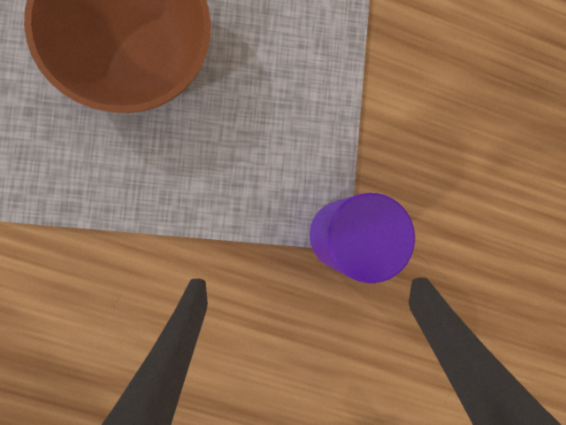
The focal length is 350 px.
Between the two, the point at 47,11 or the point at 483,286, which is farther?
the point at 483,286

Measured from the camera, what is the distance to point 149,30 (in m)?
0.186

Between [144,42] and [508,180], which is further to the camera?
[508,180]

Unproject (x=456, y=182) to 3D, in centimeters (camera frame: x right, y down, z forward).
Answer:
(10.3, -1.7, 20.7)

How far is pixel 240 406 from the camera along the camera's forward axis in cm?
19.0

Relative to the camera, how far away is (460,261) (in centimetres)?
20.5

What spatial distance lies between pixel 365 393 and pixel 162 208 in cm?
15.2

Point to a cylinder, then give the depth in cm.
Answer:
(363, 237), 14.9 cm

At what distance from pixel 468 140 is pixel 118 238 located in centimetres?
20.7

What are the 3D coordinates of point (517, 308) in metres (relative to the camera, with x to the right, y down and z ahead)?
(0.139, 0.057, 0.207)

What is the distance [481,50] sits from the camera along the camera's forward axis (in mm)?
211

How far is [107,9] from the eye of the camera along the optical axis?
0.182m

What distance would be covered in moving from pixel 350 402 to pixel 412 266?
0.274 feet

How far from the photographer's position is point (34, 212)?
0.594 feet

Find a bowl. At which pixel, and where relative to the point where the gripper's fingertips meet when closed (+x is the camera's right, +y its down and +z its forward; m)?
(118, 49), offset (-0.096, -0.115, 0.057)

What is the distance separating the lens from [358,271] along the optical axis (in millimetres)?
148

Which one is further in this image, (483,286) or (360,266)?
(483,286)

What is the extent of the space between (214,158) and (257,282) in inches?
2.81

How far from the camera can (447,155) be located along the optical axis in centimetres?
20.7
